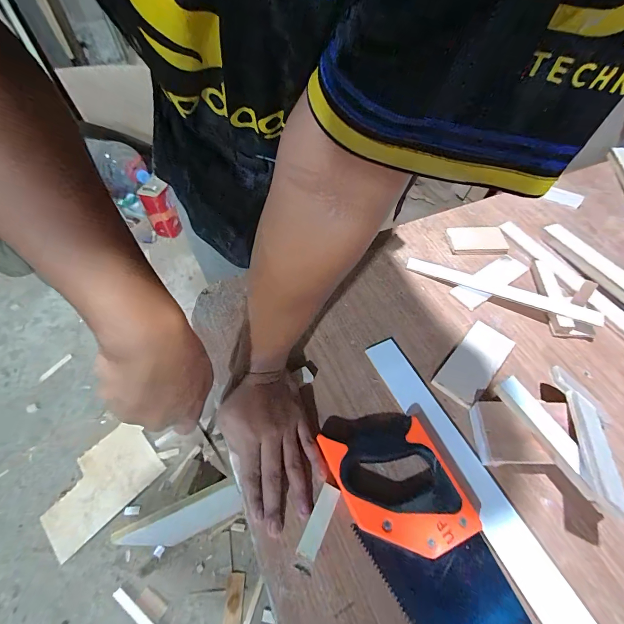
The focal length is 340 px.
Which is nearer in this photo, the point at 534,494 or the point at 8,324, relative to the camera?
the point at 534,494

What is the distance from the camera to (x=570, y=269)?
53.0 centimetres

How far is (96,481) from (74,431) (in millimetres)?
205

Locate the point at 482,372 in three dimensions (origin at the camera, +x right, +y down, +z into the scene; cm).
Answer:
(21.6, 7.6, 42.7)

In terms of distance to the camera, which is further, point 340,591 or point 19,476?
point 19,476

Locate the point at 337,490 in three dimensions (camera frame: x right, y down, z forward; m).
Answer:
(0.027, 0.187, 0.352)

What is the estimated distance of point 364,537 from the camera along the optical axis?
1.082 feet

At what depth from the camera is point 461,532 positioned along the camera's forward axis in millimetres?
325

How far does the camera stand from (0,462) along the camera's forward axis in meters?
1.04

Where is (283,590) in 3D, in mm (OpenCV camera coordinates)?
(-27, 260, 315)

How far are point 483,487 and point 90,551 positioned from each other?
106.1 cm

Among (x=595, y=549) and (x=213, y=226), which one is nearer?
(x=595, y=549)

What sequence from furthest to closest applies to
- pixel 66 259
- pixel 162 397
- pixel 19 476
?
pixel 19 476 > pixel 162 397 > pixel 66 259

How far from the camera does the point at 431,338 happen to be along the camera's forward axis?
46.9 centimetres

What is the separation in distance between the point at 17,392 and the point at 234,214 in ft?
4.08

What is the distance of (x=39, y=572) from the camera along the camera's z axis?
89.8 cm

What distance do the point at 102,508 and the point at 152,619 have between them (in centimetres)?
31.1

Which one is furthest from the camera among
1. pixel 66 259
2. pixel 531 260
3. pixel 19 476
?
pixel 19 476

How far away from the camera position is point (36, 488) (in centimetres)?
100.9

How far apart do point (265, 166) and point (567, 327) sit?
0.44 meters

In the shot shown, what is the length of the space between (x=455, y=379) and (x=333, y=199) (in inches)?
12.38

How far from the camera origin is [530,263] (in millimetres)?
537

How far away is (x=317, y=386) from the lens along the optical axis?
0.43m
